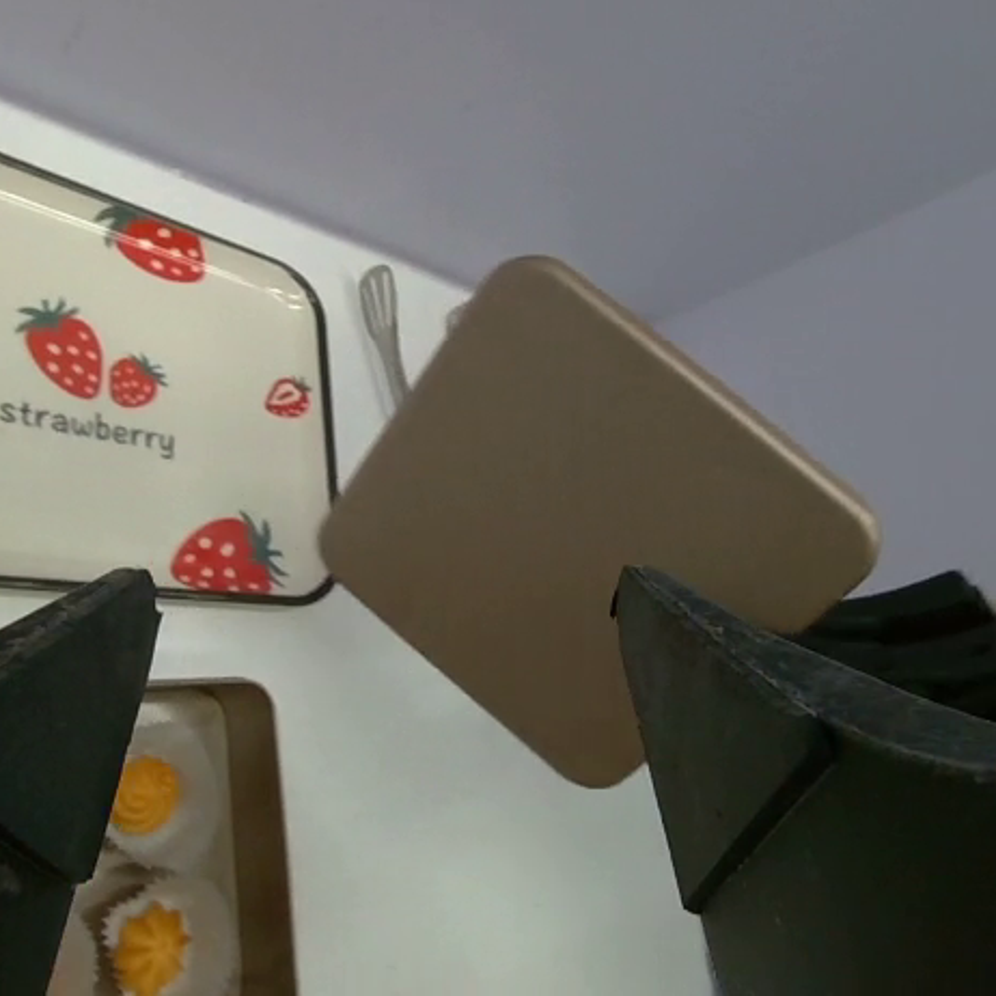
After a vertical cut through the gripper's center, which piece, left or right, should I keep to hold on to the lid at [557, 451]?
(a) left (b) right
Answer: b
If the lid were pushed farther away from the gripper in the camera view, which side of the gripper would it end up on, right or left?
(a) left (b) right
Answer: b
